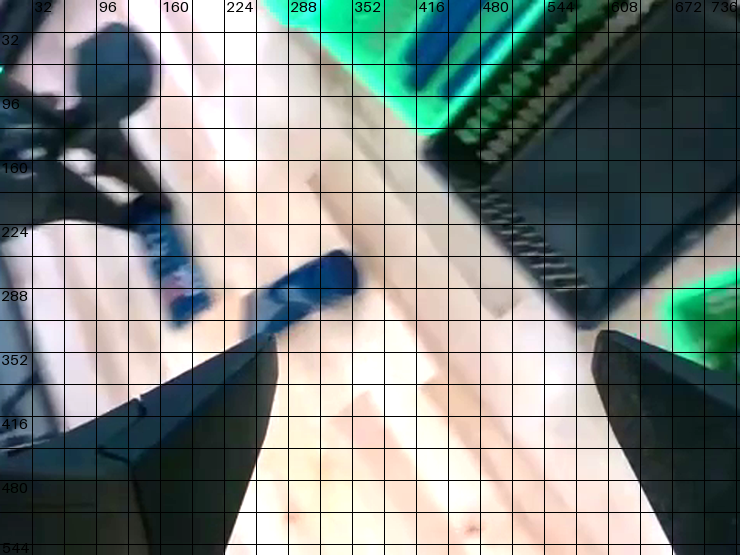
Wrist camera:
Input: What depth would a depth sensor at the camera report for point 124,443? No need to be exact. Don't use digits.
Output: six centimetres
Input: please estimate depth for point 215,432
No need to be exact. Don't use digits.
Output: eight centimetres
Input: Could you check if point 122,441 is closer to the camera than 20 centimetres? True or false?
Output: true
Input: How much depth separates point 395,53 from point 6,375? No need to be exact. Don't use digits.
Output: two hundred one centimetres
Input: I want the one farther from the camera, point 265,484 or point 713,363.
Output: point 265,484
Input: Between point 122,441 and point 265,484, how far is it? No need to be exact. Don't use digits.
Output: twenty-nine centimetres
